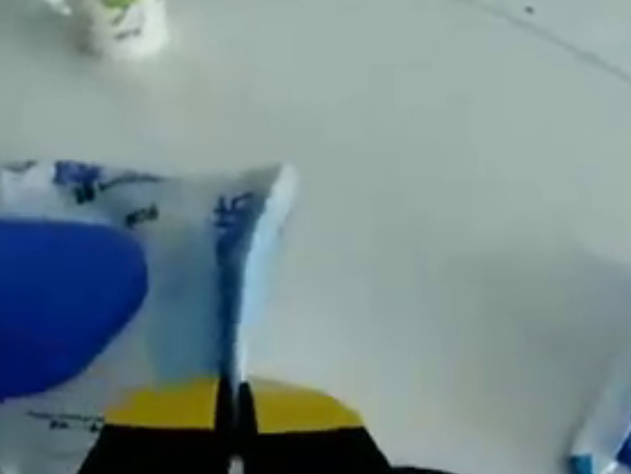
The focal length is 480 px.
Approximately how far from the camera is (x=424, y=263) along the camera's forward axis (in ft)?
0.591

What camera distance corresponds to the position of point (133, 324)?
150 millimetres

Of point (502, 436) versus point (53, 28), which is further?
point (53, 28)

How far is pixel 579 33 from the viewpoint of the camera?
0.304m

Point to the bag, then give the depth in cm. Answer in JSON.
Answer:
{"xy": [30, 315], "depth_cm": 14.3}

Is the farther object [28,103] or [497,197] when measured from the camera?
[28,103]

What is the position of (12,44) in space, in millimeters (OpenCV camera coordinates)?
(-205, -128, 263)

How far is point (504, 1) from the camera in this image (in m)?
0.324

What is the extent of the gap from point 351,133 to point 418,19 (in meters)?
0.131

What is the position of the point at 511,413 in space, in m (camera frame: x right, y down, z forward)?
(0.067, 0.060, 0.146)

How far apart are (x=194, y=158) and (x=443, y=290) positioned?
0.118m

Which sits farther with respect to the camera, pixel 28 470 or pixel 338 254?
pixel 338 254

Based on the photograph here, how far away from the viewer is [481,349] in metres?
0.160

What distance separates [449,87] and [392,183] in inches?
3.26

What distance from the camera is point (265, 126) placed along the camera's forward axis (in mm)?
221

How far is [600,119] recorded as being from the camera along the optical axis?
0.793 feet

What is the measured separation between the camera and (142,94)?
0.760ft

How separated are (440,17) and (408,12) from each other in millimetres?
23
